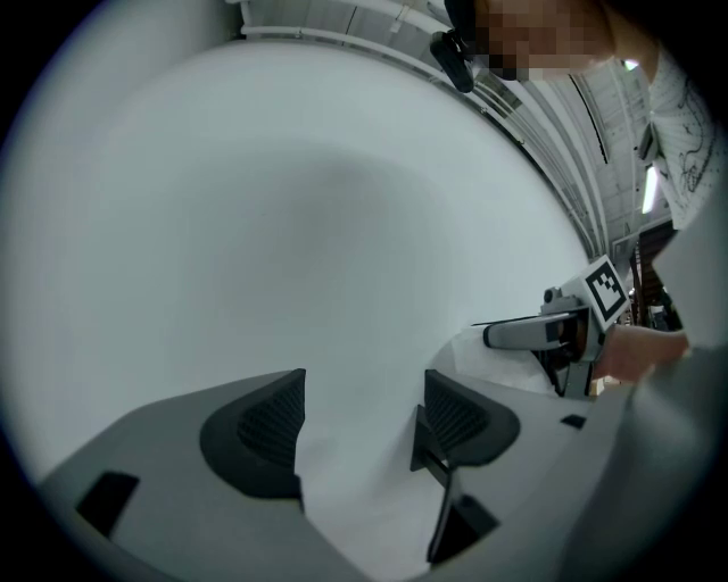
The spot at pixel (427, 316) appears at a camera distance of 0.189 m.
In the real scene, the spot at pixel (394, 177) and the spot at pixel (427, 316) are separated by 0.204 m, point to point.
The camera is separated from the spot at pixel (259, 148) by 0.167 m.
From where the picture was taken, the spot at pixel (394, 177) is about 0.228 m away.
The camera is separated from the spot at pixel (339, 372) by 0.146 m.
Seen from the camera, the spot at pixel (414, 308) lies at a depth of 0.186 m.
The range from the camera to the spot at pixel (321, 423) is 0.129 m.
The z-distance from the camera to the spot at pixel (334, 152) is 0.204 m.
